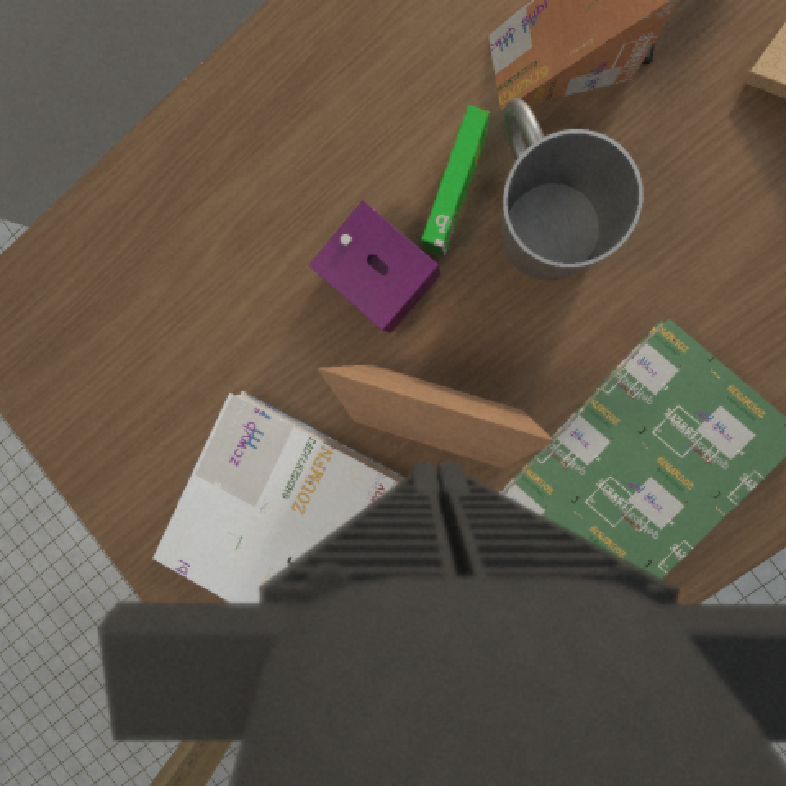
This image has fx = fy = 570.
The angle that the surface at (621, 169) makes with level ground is 88°.
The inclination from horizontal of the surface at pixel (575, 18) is 47°.
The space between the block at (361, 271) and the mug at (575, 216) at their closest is 4.7cm.
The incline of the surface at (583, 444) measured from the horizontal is 0°.
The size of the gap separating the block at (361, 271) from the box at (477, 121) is 0.6cm.
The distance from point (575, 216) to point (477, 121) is 9.7cm.
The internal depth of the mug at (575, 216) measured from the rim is 8.3cm.
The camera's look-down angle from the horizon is 82°.
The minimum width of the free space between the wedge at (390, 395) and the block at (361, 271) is 2.7cm.
